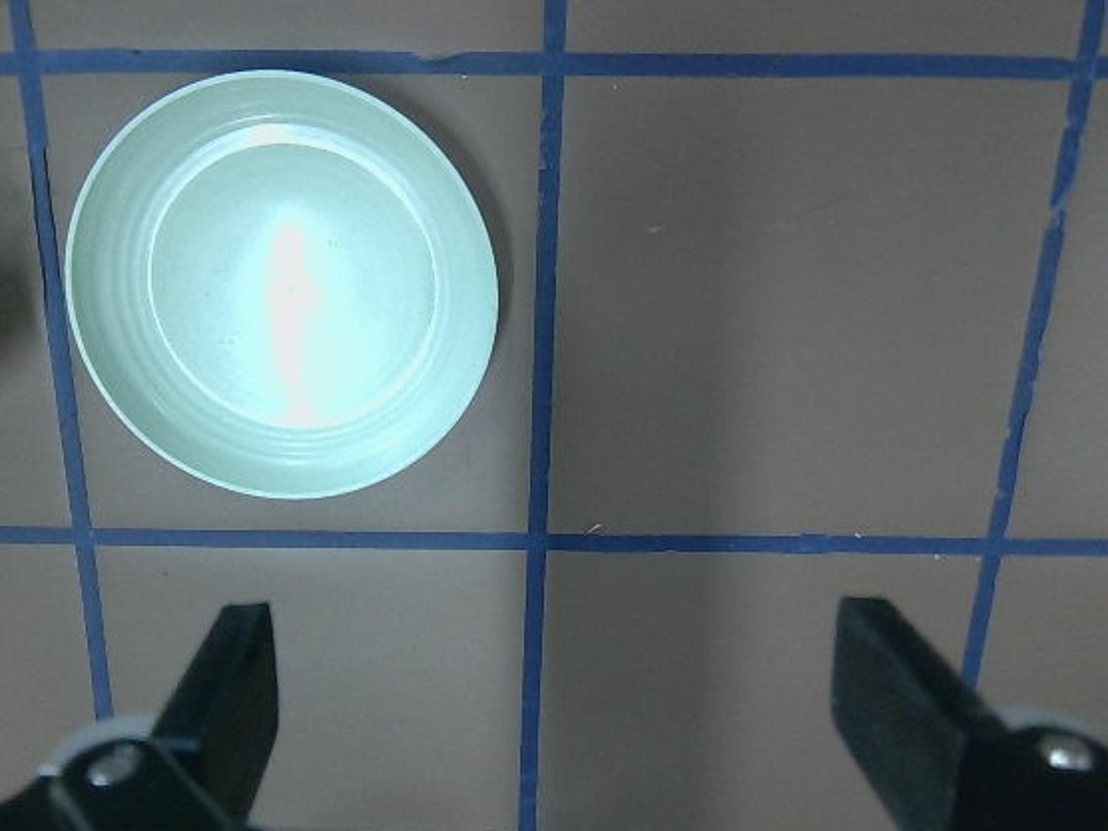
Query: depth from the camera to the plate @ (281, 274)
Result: About 44.3cm.
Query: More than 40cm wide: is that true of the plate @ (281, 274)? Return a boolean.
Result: False
